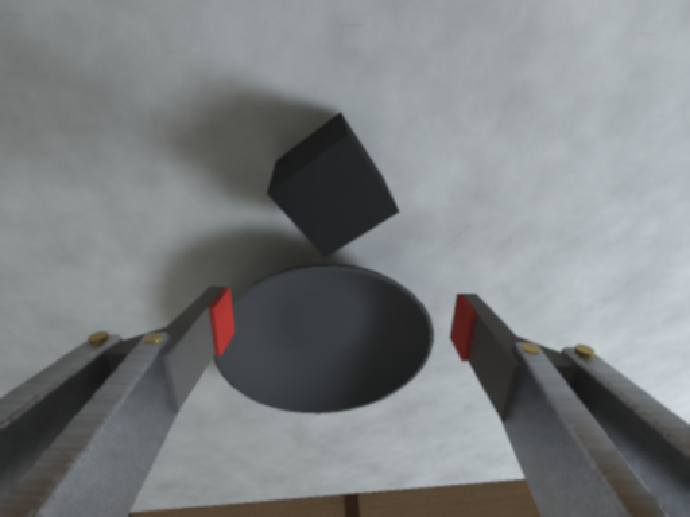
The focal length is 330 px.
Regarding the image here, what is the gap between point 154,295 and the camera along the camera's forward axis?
262 millimetres

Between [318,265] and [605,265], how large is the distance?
25.2 cm

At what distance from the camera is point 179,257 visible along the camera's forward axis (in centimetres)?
24.4

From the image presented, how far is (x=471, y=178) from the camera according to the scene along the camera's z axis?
0.23 m

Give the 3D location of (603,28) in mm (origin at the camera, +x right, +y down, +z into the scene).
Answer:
(142, -127, 181)

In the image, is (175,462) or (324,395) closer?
(324,395)

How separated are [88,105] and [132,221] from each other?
0.07m

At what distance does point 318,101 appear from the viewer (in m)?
0.19

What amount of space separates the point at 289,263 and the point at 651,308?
0.35 m

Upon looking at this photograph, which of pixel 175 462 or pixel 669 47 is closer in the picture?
pixel 669 47

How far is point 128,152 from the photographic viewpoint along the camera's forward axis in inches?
7.80

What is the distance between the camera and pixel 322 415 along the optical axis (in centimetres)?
38.4

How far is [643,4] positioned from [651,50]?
27mm

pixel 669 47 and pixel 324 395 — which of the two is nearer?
pixel 669 47

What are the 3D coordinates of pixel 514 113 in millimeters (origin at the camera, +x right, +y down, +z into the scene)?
(105, -90, 203)

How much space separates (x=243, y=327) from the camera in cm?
26.8

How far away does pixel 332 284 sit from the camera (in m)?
0.27
